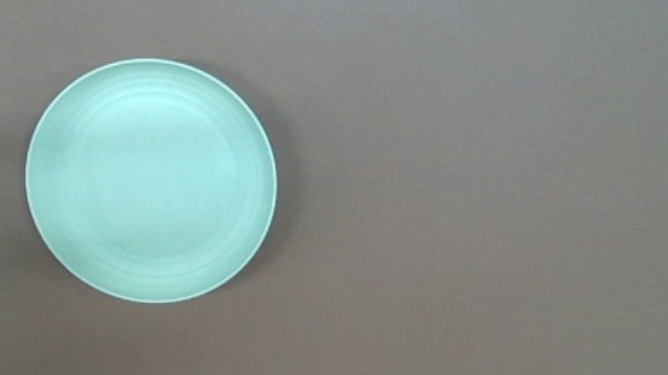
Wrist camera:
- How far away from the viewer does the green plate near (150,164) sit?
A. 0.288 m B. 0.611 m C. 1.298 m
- B
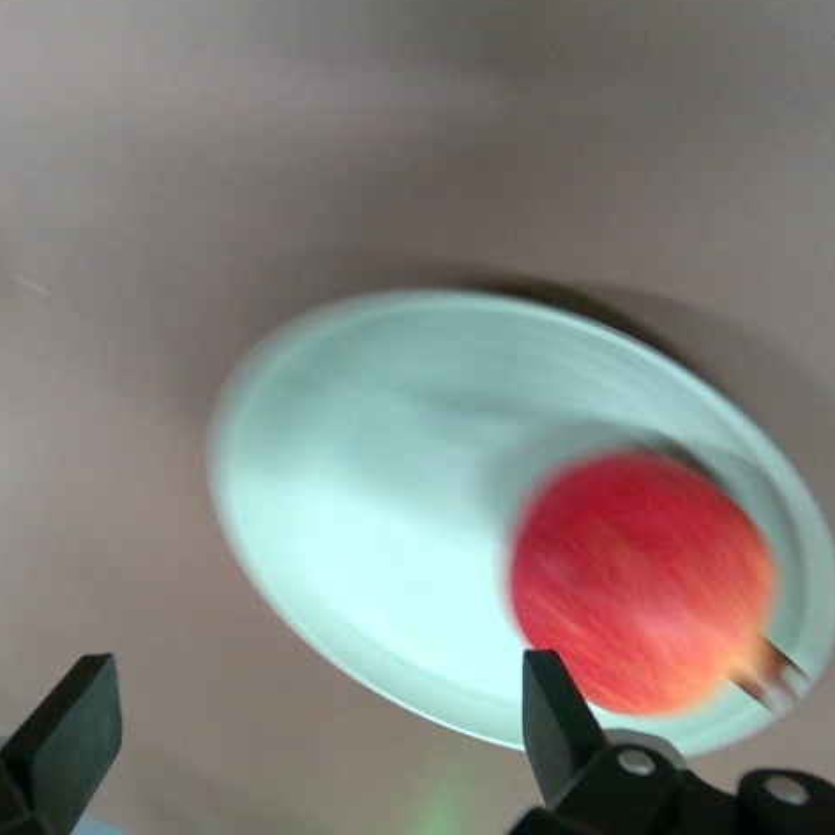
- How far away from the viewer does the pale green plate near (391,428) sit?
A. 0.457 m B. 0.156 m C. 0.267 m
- C
